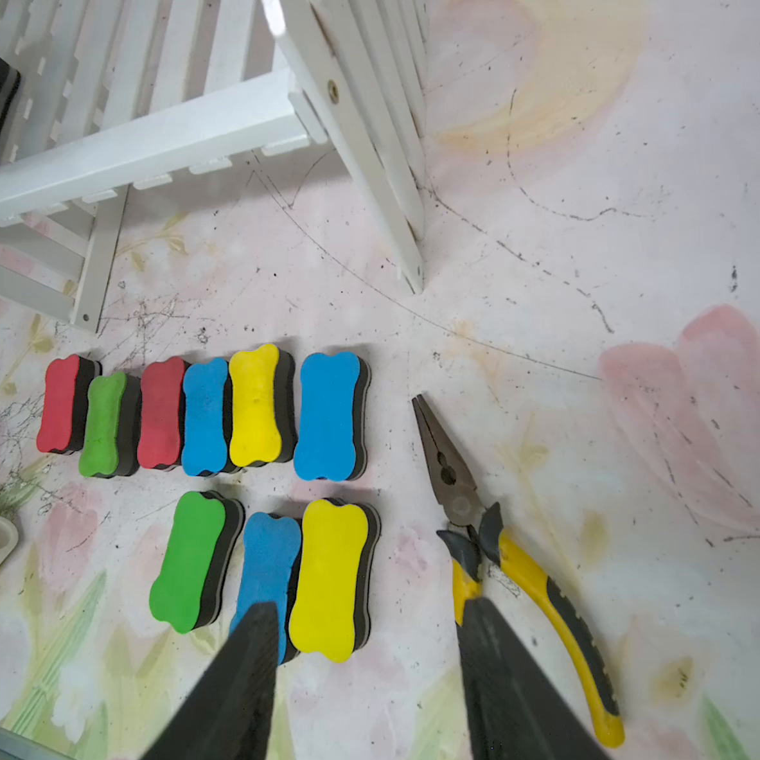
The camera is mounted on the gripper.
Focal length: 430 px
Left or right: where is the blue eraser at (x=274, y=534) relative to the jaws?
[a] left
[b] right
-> a
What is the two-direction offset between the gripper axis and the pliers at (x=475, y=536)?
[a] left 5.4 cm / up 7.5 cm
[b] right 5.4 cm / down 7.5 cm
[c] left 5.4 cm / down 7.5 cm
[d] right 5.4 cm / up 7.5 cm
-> b
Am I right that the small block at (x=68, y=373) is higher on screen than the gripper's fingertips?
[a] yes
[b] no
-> a
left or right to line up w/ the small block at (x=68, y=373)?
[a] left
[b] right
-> a
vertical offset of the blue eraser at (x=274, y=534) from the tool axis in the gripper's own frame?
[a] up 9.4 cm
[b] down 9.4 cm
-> b
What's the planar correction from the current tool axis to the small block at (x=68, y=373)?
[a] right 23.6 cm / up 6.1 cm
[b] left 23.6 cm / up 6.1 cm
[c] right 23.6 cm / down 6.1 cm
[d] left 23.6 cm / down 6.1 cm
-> d
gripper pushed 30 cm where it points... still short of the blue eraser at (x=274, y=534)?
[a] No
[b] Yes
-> a
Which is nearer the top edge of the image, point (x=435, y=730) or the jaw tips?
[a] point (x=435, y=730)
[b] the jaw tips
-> b
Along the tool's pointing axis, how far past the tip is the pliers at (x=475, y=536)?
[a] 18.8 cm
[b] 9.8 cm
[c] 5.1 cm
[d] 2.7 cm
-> b
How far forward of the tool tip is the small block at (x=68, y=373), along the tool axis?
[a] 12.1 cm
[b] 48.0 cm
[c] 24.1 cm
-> c
